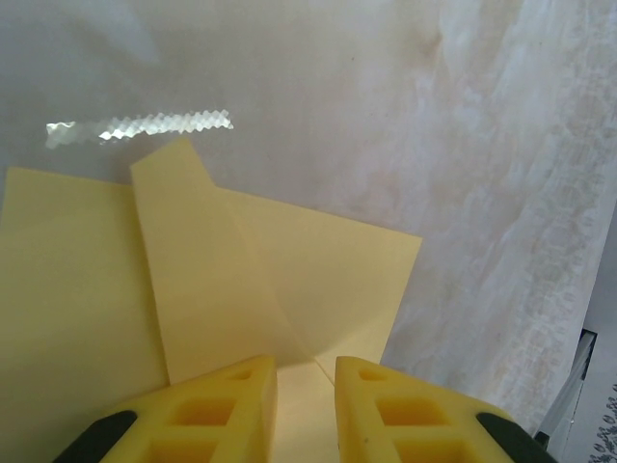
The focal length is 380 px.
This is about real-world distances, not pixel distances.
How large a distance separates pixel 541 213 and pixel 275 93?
20.4 cm

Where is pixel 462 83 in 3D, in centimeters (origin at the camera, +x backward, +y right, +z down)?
(-12.3, 5.2, -4.9)

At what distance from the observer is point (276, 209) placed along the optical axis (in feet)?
0.27

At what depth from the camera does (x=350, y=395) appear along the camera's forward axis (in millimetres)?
70

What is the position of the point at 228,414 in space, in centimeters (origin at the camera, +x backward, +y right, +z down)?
(-7.1, -1.4, 3.4)

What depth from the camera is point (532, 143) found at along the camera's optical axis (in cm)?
18.1

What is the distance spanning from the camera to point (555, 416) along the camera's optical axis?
46.4cm

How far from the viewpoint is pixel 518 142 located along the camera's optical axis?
168mm

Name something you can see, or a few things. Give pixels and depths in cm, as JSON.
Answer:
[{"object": "desk", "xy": [337, 96], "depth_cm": 8.7}, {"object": "paper", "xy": [328, 280], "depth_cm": 10.0}]

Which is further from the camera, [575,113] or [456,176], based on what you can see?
[575,113]

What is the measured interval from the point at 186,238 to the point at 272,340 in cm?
3.6

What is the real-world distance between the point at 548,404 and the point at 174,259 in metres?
0.49

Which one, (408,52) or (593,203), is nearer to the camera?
(408,52)

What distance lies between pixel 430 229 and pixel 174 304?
93 mm

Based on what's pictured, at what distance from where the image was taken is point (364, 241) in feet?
0.35

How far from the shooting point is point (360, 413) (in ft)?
0.21

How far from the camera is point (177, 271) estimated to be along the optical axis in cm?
7.1

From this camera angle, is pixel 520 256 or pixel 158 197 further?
pixel 520 256
